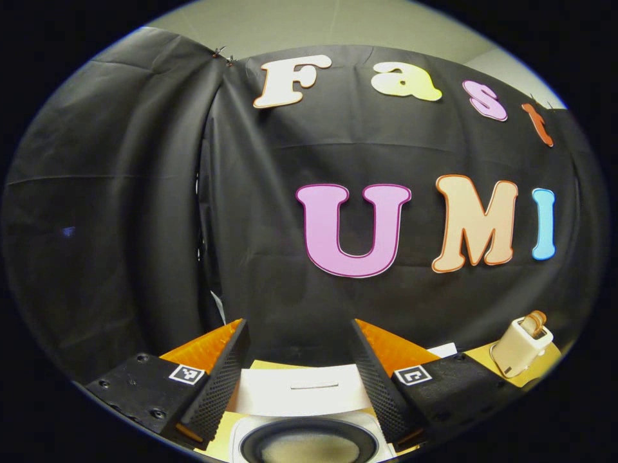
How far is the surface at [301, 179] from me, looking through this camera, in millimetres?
about 548 mm

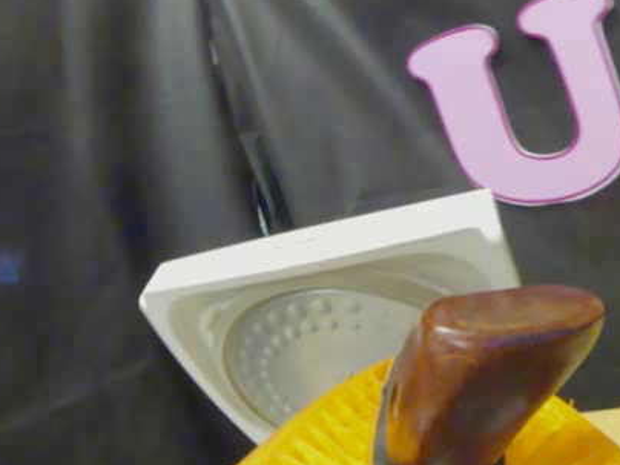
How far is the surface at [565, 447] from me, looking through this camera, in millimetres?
about 87 mm

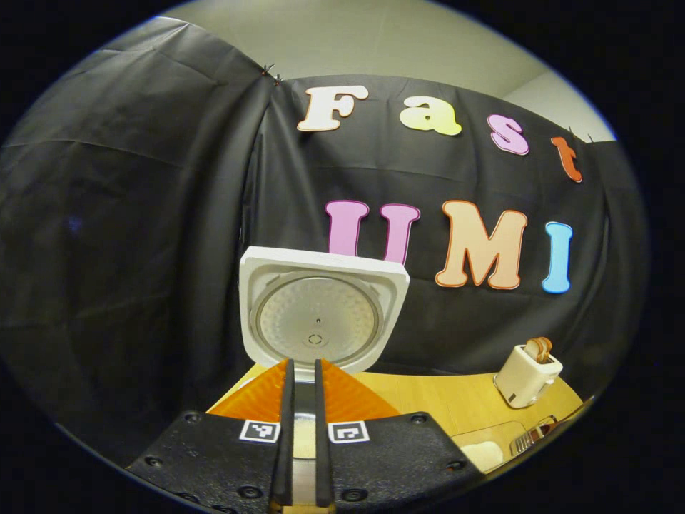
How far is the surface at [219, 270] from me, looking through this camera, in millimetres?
about 625 mm

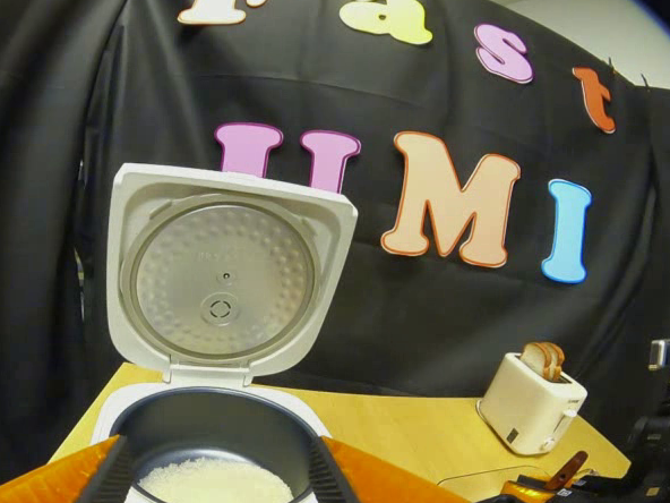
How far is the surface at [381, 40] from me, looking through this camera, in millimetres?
about 715 mm

